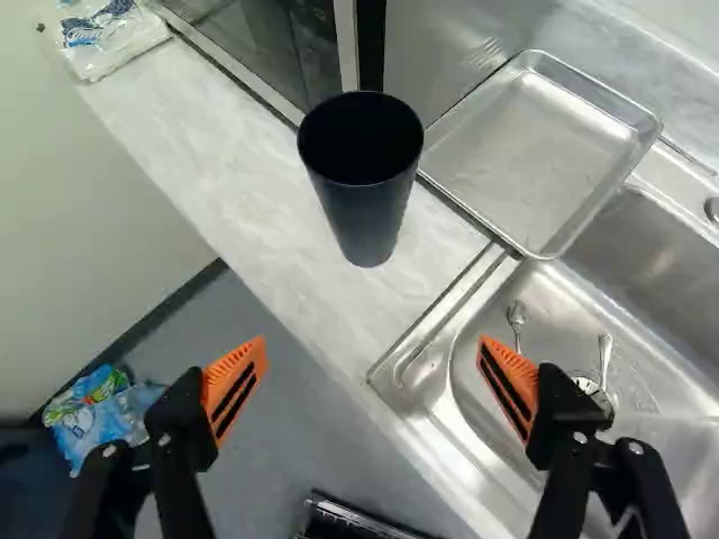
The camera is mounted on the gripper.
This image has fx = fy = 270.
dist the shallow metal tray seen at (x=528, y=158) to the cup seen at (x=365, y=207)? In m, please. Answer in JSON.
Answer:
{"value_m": 0.318}
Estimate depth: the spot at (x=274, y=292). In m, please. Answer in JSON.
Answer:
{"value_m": 0.330}
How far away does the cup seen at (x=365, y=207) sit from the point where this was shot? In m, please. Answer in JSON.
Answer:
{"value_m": 0.199}
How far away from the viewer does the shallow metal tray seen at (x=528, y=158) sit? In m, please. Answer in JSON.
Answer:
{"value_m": 0.382}
